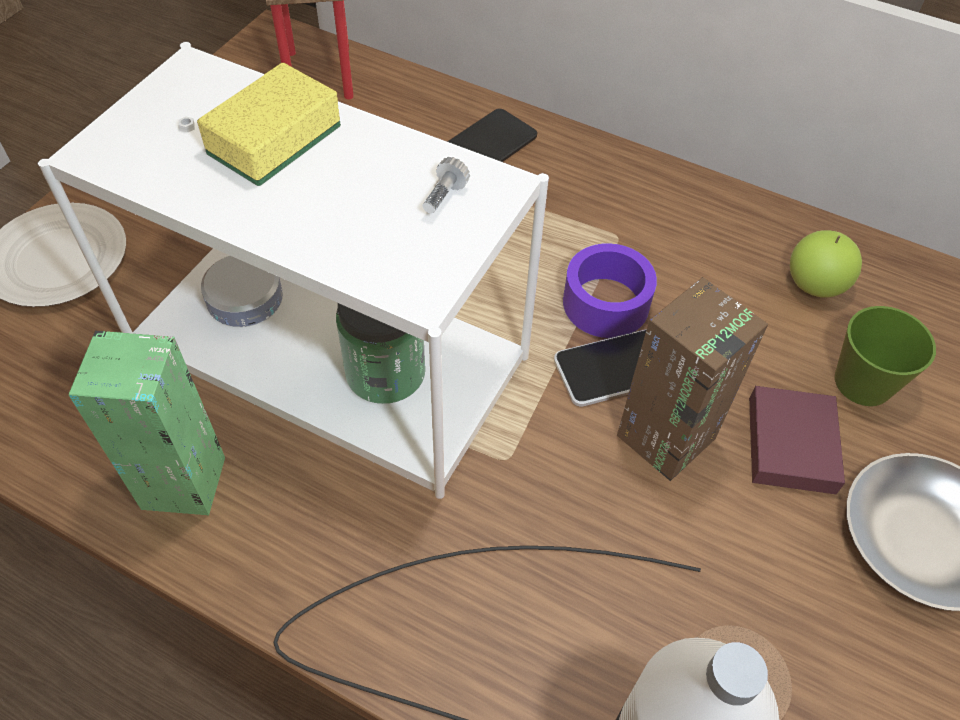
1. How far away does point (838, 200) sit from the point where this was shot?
The distance from the camera to point (838, 200) comes out to 128.5 centimetres.
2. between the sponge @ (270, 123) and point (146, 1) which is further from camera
Comparing point (146, 1) and the sponge @ (270, 123), the more distant object is point (146, 1).
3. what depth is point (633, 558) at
Relative to the camera, point (633, 558) sits at a depth of 85.8 centimetres.
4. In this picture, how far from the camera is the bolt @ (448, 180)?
The depth of the bolt @ (448, 180) is 74.8 centimetres.
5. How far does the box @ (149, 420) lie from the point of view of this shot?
Measured from the camera, the box @ (149, 420) is 73.5 centimetres away.
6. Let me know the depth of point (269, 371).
The estimated depth of point (269, 371) from the camera is 95.7 centimetres.
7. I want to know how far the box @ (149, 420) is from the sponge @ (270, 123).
Measured in 3D, the distance from the box @ (149, 420) to the sponge @ (270, 123) is 26.7 centimetres.
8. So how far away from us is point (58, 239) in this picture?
The range from the camera to point (58, 239) is 107.9 centimetres.
